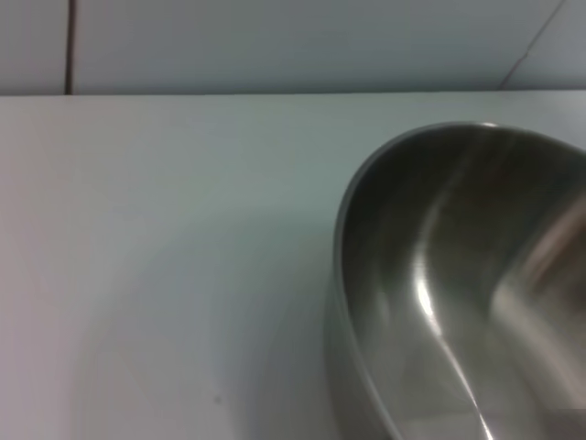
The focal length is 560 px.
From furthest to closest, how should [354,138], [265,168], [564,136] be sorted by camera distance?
[564,136]
[354,138]
[265,168]

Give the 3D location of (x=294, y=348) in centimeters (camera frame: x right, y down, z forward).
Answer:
(0.4, 6.4, 28.2)

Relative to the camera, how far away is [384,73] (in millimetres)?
450

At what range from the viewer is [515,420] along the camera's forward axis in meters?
0.288

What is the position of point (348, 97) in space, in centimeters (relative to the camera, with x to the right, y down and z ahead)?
(4.8, -9.8, 43.9)

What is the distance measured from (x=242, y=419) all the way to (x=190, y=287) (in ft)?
0.237

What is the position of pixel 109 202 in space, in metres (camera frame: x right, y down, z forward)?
(-0.098, -0.011, 0.308)

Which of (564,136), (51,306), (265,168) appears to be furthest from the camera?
(564,136)

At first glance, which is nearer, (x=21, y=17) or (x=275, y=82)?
(x=21, y=17)

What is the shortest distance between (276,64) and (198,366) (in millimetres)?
228

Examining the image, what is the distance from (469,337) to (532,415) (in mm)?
49

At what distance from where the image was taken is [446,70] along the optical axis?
0.477 metres

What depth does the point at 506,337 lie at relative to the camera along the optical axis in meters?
0.313

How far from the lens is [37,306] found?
10.15 inches

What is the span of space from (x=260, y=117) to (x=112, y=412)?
0.225 meters

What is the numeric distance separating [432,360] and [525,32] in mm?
320

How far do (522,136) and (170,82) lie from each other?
226mm

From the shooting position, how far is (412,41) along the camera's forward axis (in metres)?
0.433

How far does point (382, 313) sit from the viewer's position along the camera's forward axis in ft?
0.988

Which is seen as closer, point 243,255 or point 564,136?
point 243,255

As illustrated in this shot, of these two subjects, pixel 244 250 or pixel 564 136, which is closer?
pixel 244 250

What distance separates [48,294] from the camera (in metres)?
0.264

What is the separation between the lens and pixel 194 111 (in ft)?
1.236
